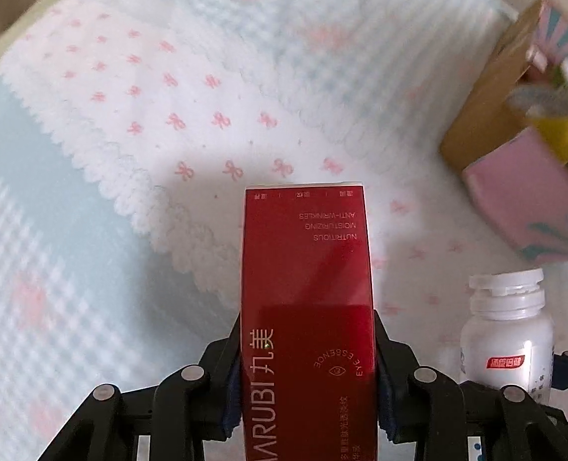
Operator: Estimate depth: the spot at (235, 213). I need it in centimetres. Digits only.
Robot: 23.9
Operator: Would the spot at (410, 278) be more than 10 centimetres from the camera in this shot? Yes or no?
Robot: Yes
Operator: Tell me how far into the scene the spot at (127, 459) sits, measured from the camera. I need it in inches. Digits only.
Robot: 2.2
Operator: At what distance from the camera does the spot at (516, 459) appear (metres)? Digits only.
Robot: 0.037
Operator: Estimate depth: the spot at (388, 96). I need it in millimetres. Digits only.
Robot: 272
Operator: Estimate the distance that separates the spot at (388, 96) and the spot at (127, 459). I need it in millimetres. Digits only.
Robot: 327
